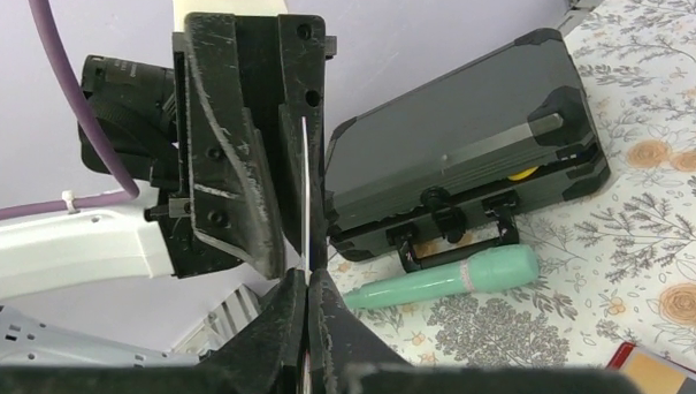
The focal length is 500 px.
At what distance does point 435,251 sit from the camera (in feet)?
2.016

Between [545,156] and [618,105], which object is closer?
[545,156]

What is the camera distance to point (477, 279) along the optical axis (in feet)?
1.687

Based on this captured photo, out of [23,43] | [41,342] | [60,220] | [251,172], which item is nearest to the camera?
[251,172]

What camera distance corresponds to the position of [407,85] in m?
0.794

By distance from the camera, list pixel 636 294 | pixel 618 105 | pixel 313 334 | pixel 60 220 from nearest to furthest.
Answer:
pixel 313 334 → pixel 60 220 → pixel 636 294 → pixel 618 105

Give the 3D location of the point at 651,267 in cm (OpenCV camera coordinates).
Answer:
(27.1, 6.4, 46.2)

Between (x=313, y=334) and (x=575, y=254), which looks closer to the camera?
(x=313, y=334)

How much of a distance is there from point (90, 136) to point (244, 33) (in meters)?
0.120

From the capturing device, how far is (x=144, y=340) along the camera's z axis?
0.765 metres

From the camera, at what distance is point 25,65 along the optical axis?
1.827 feet

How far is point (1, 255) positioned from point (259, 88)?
225 mm

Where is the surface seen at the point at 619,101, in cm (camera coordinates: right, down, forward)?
(32.0, -11.2, 61.6)

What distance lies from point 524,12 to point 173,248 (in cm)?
72.8

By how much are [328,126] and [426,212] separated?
244mm

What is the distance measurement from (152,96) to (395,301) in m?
0.380

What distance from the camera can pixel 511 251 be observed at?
506mm

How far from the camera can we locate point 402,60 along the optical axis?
0.774 m

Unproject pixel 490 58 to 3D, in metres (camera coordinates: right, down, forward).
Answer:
(0.177, -0.172, 0.643)

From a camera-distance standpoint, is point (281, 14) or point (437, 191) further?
point (437, 191)

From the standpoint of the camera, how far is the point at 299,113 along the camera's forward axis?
213mm

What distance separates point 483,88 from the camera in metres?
0.599

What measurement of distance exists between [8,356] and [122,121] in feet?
0.721
